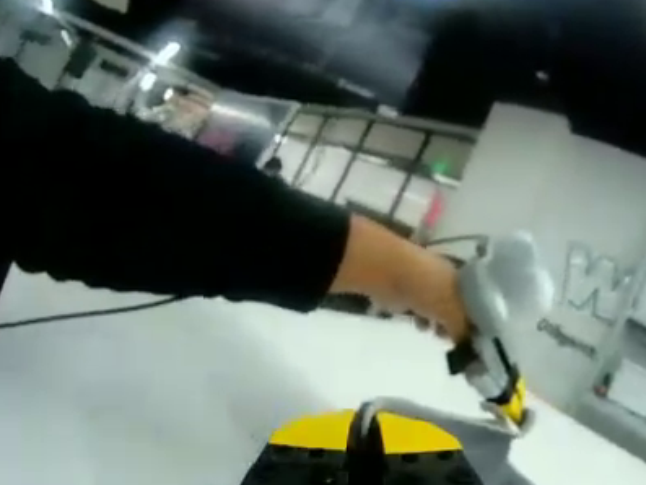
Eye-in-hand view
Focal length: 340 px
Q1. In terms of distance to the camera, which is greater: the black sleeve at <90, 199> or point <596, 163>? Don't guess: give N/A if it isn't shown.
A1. Point <596, 163>.

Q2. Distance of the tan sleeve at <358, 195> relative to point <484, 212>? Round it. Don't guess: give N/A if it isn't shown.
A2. N/A

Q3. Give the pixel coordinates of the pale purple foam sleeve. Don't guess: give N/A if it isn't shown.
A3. N/A

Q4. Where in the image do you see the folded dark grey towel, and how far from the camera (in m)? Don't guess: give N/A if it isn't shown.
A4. N/A

